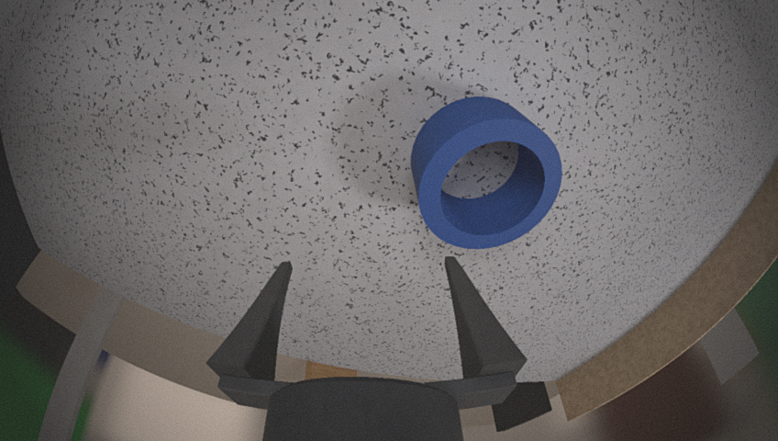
Laterally, the point at (704,161) lies away from the gripper tips by 42.5 cm to the right.
Distance from the fingertips to the roll of tape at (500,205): 14.0 cm.
Relative to the end effector, the point at (489,140) falls on the right.
